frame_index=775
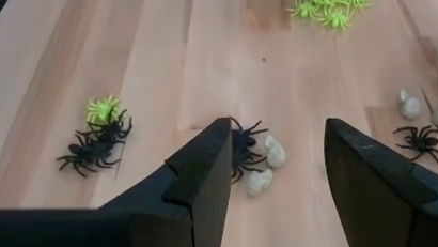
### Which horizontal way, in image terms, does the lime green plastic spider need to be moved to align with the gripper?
right

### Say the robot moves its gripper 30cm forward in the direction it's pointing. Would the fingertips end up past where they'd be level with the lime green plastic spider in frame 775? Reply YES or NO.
YES

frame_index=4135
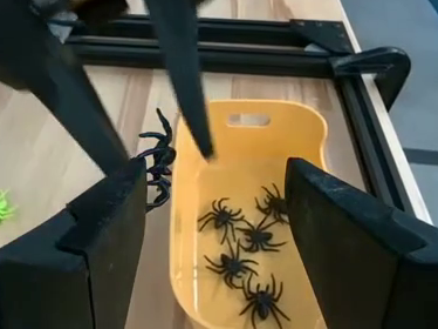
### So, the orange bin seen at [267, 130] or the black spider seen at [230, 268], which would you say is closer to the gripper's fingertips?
the black spider

